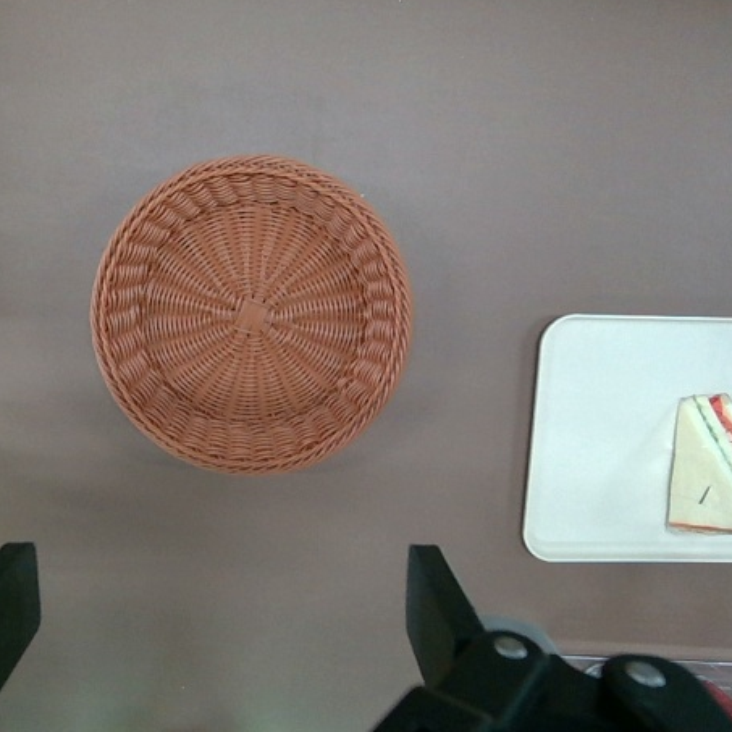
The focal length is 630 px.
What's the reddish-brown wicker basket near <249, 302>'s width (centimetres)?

about 29.1 cm

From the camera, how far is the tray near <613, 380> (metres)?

about 0.645 m

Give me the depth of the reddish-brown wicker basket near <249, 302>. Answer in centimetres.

about 61.1 cm

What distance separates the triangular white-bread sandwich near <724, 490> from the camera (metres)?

about 0.596 m

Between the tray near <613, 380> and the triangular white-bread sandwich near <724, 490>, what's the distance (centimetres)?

about 14.0 cm

